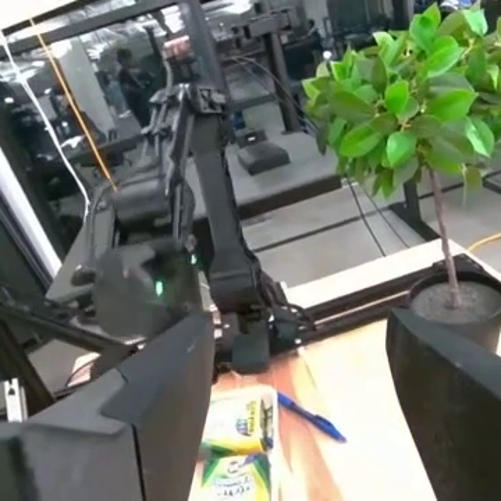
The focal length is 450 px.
What two moves in the plane normal to the approach direction would put the TCP in line with the potted plant?
=> 12.1 centimetres to the right, then 3.7 centimetres up.
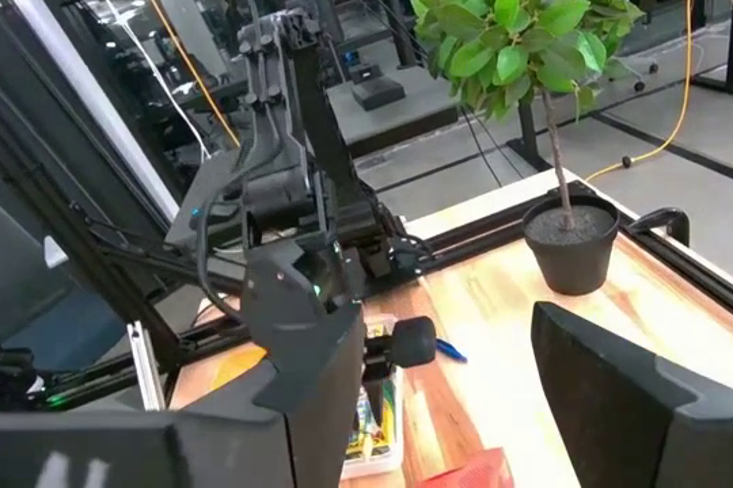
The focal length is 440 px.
What two moves in the plane normal to the approach direction would put the TCP in line with the potted plant?
=> 8.0 centimetres to the right, then 7.9 centimetres up.
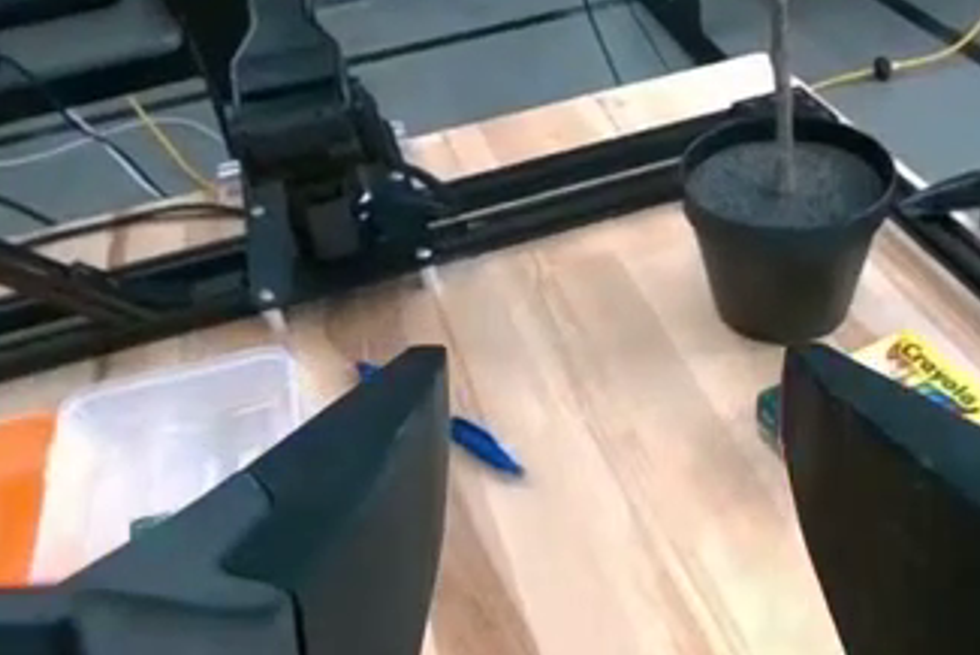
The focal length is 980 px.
What two moves in the plane normal to the approach direction would put the TCP in line with the blue pen at (499,460)?
=> 3.1 centimetres to the left, then 25.6 centimetres down.
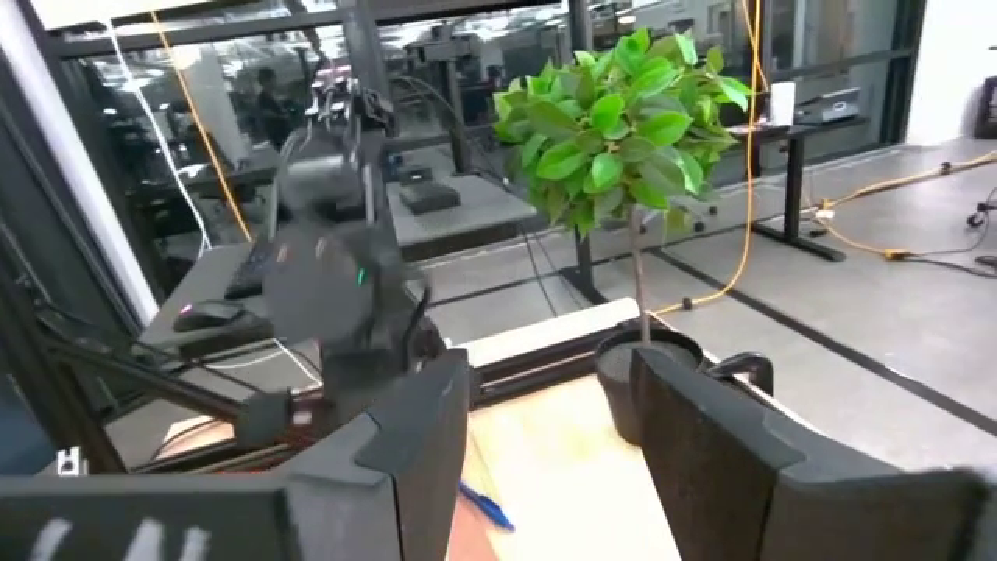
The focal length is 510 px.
What two moves in the plane normal to the approach direction would put the TCP in line with the potted plant?
=> 6.7 centimetres to the right, then 3.1 centimetres up.
